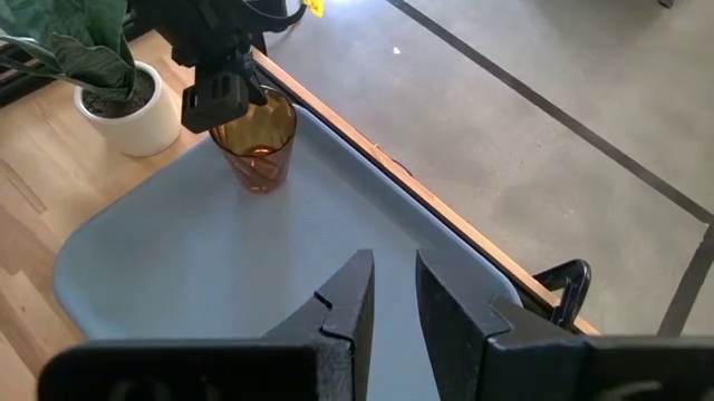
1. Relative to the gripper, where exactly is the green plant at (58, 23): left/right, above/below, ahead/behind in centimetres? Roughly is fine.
left: 28 centimeters, then up: 9 centimeters, then forward: 26 centimeters
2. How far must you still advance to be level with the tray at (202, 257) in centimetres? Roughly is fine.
28 centimeters
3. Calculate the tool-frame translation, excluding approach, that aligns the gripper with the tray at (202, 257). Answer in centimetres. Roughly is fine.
left: 20 centimeters, then down: 15 centimeters
